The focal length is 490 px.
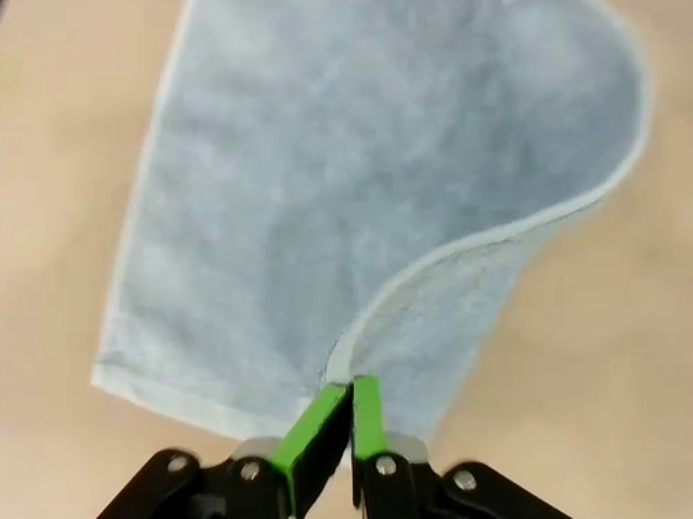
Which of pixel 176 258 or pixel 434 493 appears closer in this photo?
pixel 434 493

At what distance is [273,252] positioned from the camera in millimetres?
259

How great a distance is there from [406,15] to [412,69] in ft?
0.112

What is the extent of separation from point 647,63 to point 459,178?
158mm

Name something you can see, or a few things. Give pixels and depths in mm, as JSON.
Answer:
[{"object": "pale towel", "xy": [362, 147], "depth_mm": 258}]

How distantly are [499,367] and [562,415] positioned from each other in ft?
0.176

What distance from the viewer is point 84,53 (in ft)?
0.833

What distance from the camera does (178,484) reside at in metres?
0.095

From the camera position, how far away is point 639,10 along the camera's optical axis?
0.845ft

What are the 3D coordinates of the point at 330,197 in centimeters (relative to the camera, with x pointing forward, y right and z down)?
(25.8, -0.9, -3.3)

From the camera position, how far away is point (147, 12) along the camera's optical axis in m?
0.254

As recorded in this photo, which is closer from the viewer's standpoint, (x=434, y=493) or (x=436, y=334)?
(x=434, y=493)

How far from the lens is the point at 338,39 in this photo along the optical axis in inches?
10.07

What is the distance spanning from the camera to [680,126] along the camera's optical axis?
0.260 metres

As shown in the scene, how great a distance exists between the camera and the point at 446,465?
0.266m

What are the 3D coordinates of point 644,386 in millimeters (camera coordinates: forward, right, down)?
(266, 190, 80)

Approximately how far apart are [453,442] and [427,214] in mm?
130
